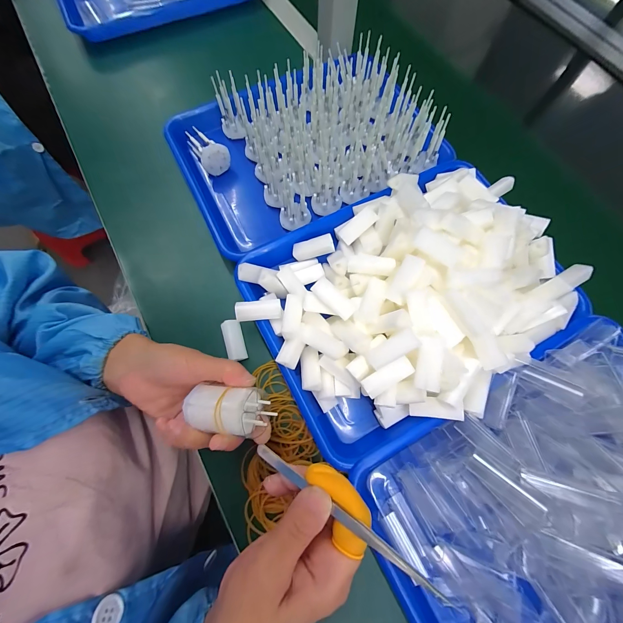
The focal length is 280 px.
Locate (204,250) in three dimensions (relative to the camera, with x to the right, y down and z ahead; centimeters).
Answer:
(-30.2, -17.4, 79.0)

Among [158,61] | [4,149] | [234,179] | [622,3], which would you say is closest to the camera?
[234,179]

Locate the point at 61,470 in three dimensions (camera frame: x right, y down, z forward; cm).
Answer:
(-18.1, 11.5, 20.2)

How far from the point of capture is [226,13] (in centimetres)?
49.7

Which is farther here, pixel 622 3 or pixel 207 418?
pixel 622 3

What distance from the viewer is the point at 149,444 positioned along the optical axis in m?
0.295

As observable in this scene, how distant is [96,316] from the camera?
284mm

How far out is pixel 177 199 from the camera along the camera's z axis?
69.9 centimetres

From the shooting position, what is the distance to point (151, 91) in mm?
494

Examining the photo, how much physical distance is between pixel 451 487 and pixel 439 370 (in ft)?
0.381

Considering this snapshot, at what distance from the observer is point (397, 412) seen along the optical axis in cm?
27.6

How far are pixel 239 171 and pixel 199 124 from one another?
93mm

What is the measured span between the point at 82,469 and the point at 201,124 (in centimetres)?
42.6

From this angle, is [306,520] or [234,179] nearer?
[306,520]

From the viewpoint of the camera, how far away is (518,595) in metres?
0.223

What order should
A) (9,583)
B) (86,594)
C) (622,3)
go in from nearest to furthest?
(9,583), (86,594), (622,3)

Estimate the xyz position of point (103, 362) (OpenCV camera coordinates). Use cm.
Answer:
(-19.2, 4.7, 25.7)

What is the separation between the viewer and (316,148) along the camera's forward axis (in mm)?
382

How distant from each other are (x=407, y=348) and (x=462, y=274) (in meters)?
0.092

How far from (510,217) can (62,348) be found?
449 millimetres

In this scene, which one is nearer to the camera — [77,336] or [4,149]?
[77,336]

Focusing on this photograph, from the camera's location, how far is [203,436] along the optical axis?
8.91 inches

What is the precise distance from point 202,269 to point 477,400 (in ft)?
2.453
